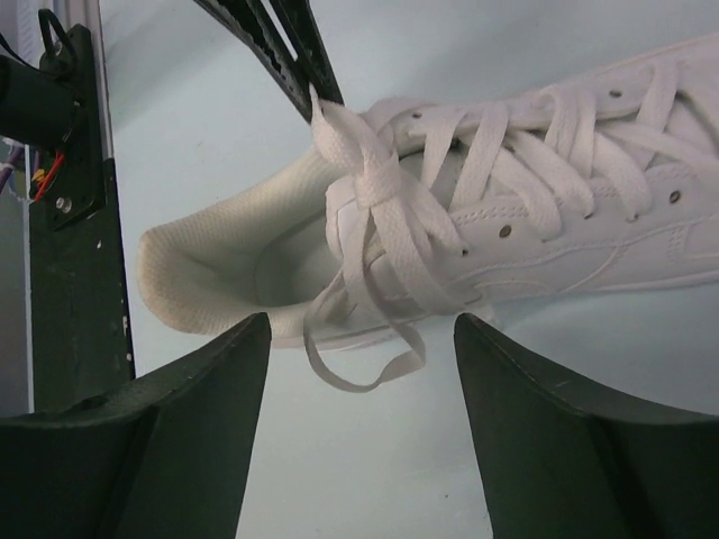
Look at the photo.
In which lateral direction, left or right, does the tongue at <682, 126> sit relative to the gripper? right
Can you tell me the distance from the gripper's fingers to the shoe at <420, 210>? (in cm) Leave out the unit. 4.6
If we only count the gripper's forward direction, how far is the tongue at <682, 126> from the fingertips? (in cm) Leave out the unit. 3.6
